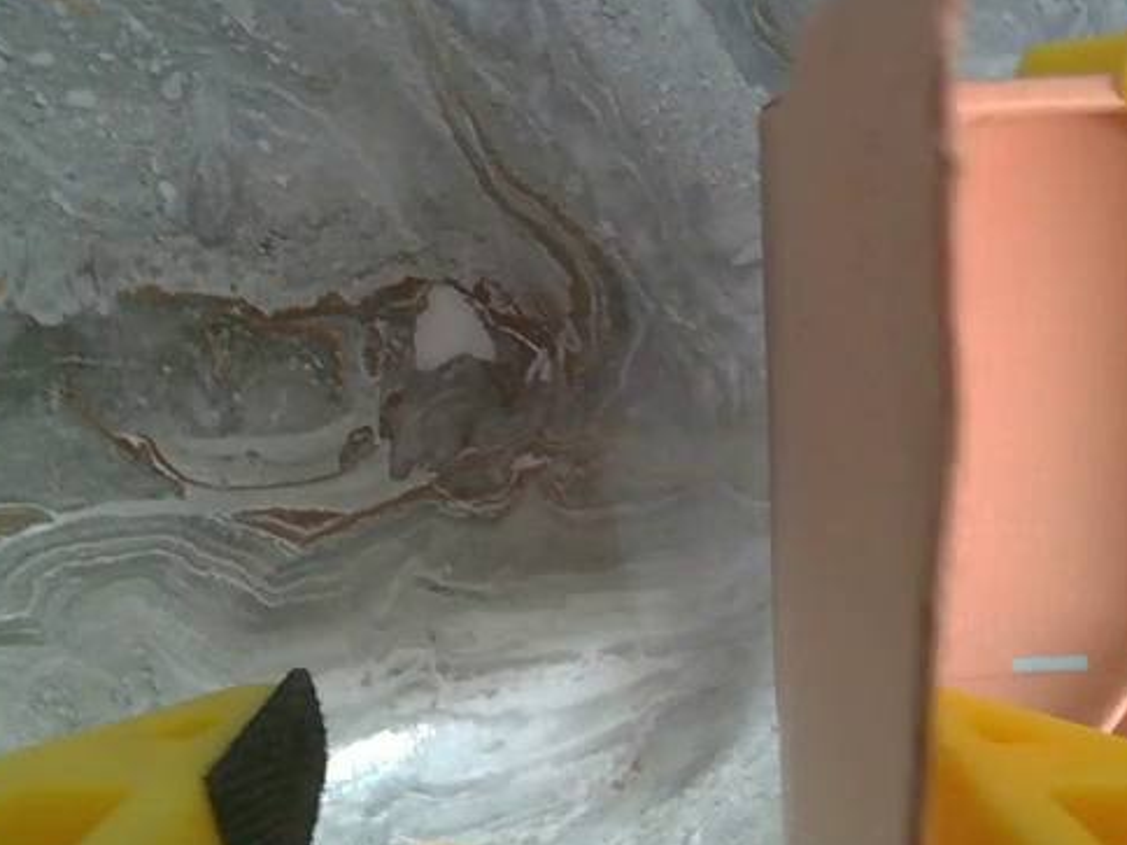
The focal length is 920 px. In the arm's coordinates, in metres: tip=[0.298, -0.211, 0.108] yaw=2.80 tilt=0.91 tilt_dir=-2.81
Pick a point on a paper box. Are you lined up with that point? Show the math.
Paper box: at (1035, 320)
Where the gripper would land, going straight down: (203, 614)
Gap right in the picture ≈ 0.164 m
Gap up in the picture ≈ 0.061 m
Picture right, in the arm's axes = (cos(yaw), sin(yaw)) = (cos(2.80), sin(2.80)) = (-0.942, 0.335)
Picture up, in the arm's axes = (-sin(yaw), cos(yaw)) = (-0.335, -0.942)
Move = gap right × picture right + gap up × picture up = 0.164 × (-0.942, 0.335) + 0.061 × (-0.335, -0.942) = (-0.175, -0.003) m
Target = tip + move = (0.298, -0.211) + (-0.175, -0.003) = (0.123, -0.214) m
Length of the move = √((-0.175)² + (-0.003)²) = 0.175 m
Lined up (within 0.02 m)? 0.175 ≥ 0.02, so no
